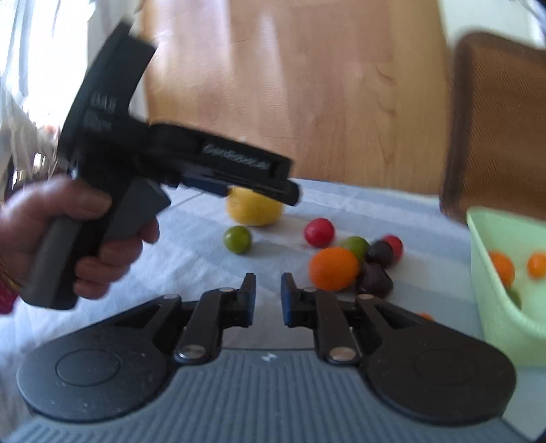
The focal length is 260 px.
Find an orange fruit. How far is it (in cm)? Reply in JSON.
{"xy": [334, 268], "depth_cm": 17.9}
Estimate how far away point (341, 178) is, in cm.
45.4
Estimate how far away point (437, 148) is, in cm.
33.4
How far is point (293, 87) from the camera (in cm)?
42.6
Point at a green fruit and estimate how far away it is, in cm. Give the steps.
Location: (237, 240)
Opposite edges: (224, 244), (252, 235)
Size in the image = √((252 - 224)² + (244 - 235)²) = 29 px
True size ≈ 2.8 cm
Depth = focal length × true size / size in the image = 260 × 2.8 / 29 = 25.1 cm
